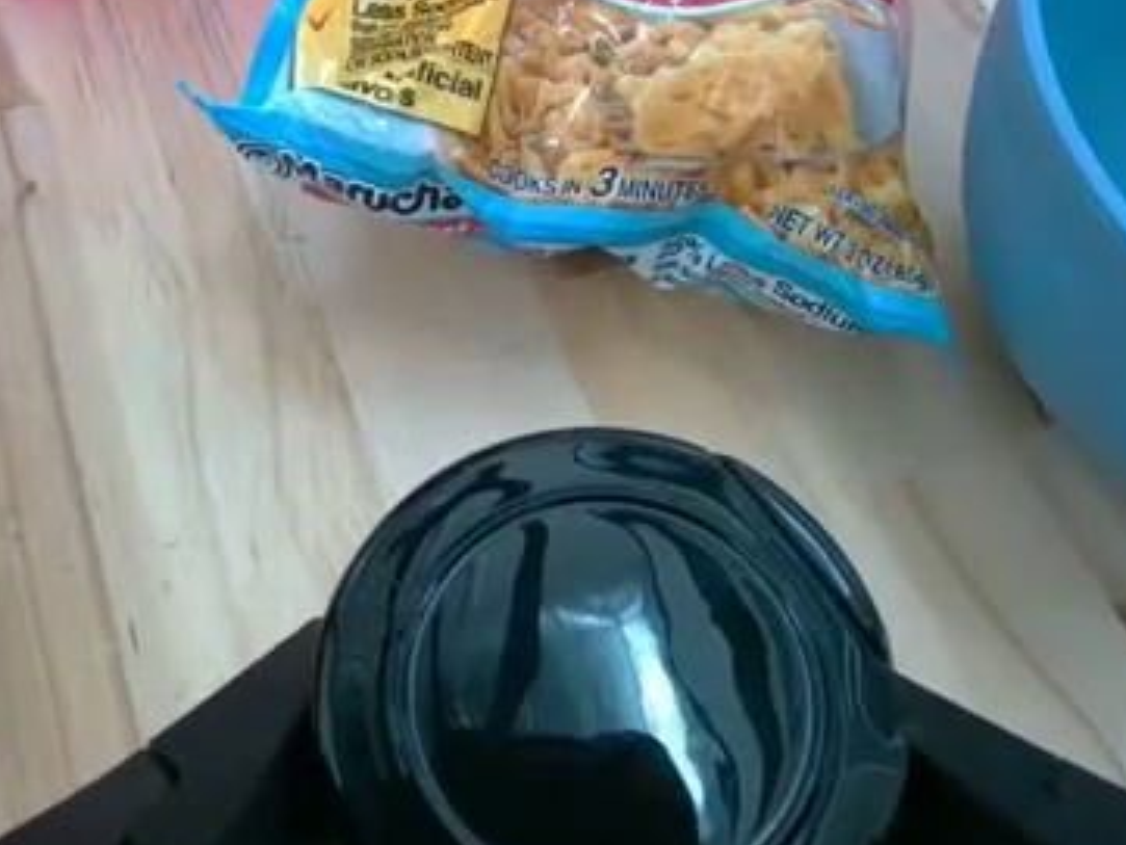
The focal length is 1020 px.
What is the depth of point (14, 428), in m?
0.200
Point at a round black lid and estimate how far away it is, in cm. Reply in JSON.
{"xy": [609, 721], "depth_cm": 7.4}
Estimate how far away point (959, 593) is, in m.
0.188
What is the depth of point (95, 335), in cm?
20.8
